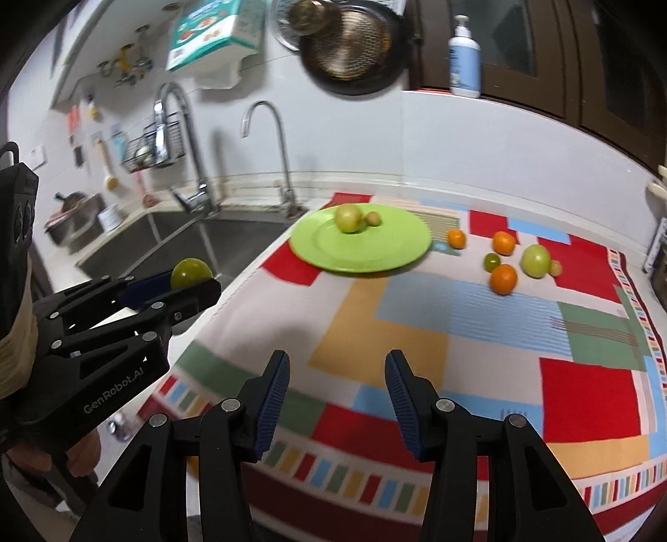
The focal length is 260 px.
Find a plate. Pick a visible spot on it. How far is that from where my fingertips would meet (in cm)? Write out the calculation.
Where the fingertips would meet: at (339, 357), depth: about 12.9 cm
Plate: at (396, 246), depth: about 38.0 cm
Forward = object depth - fingertip depth = 38.0 - 12.9 = 25.1 cm
Right of the fingertips: about 8.9 cm
Down from the fingertips: about -9.8 cm
Distance = sqrt(forward^2 + right^2 + down^2) = sqrt(25.1^2 + 8.9^2 + (-9.8)^2) = 28.4 cm
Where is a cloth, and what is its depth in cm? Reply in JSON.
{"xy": [459, 325], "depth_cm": 26.1}
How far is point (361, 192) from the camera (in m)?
0.542
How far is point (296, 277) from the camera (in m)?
0.347
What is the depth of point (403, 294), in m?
0.306
